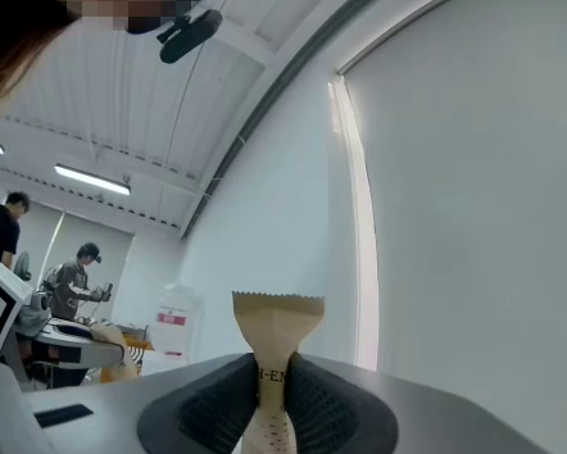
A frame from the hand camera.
the spot at pixel (317, 221) or the spot at pixel (146, 146) nearer to camera
Answer:
the spot at pixel (317, 221)
the spot at pixel (217, 144) or the spot at pixel (438, 336) nearer to camera
Answer:
the spot at pixel (438, 336)
the spot at pixel (402, 169) or the spot at pixel (312, 105) nearer to camera
Answer:
the spot at pixel (402, 169)
Estimate how far from the lens the spot at pixel (371, 126) is.
Answer:
about 71.4 cm
